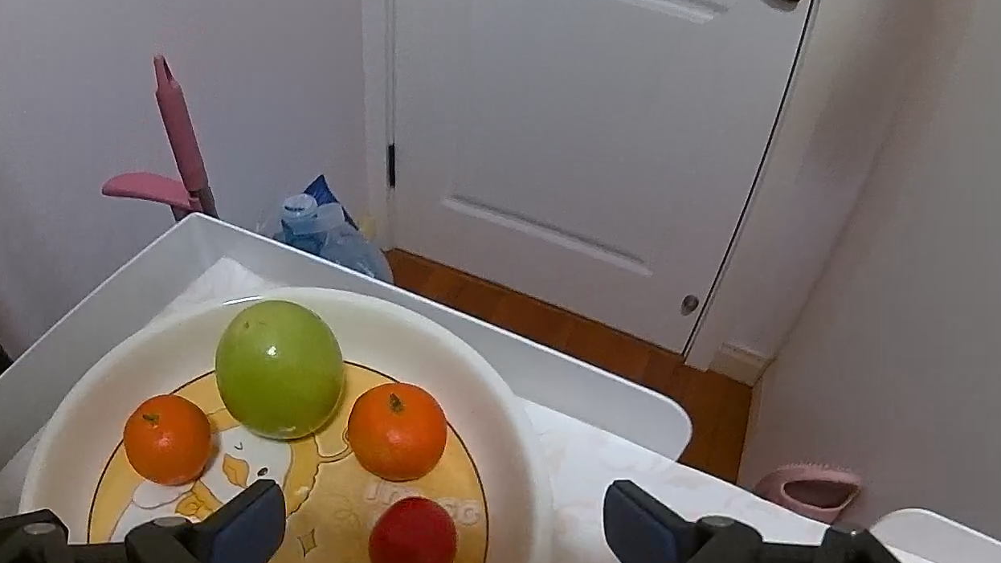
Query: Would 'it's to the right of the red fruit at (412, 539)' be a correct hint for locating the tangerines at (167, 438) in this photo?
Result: no
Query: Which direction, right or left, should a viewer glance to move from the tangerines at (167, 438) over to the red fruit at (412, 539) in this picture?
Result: right
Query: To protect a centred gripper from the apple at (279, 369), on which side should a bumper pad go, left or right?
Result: left
